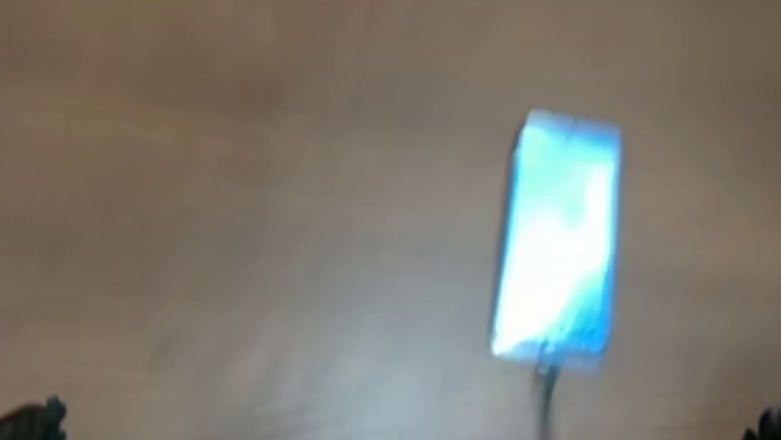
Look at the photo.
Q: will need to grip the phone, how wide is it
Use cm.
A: Around 7.8cm across.
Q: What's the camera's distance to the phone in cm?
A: I'd say 46.3cm.
